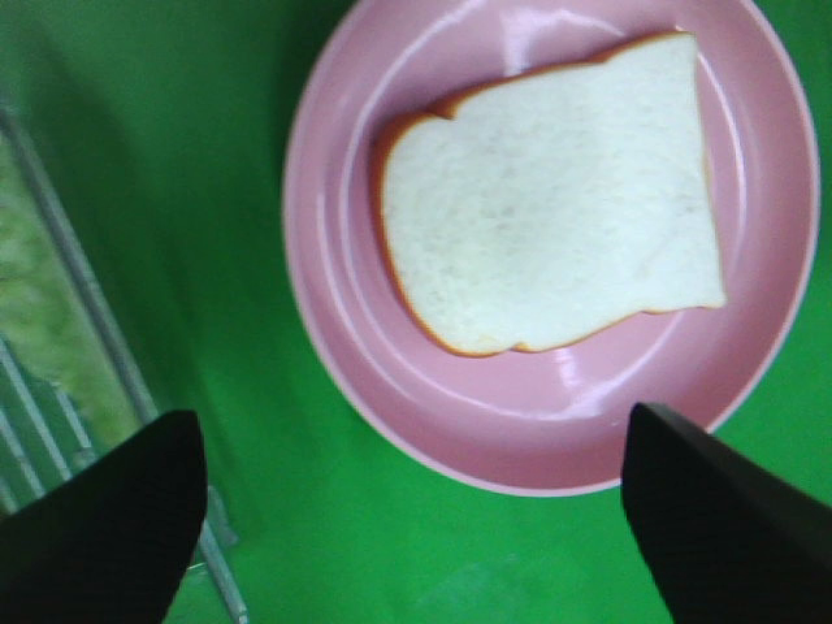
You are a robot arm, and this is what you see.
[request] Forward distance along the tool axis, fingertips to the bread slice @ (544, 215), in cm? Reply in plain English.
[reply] Looking down the gripper's axis, the fingertips are behind the bread slice @ (544, 215) by 11.9 centimeters.
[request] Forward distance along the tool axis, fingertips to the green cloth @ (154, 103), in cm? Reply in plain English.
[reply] Looking down the gripper's axis, the fingertips are behind the green cloth @ (154, 103) by 12.2 centimeters.
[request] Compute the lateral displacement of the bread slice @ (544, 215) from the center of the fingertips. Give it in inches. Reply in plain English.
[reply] For the fingers to line up with the bread slice @ (544, 215), the hand should shift 1.9 inches right.
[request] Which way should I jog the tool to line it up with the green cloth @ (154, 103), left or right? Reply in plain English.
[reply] The green cloth @ (154, 103) is positioned to the gripper's left.
